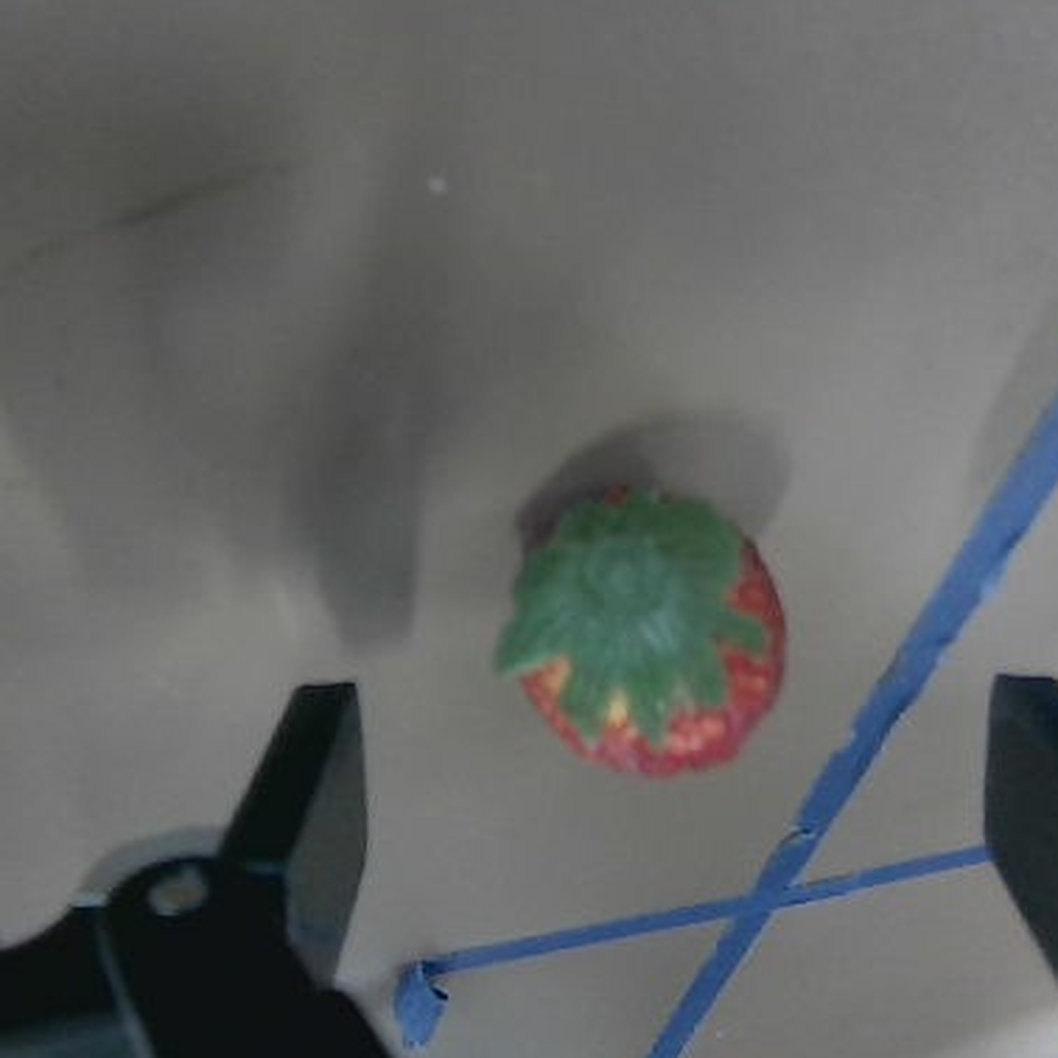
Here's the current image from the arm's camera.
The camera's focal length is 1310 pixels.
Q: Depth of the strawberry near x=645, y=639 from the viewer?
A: 13.6 cm.
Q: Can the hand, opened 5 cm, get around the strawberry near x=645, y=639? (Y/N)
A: Y.
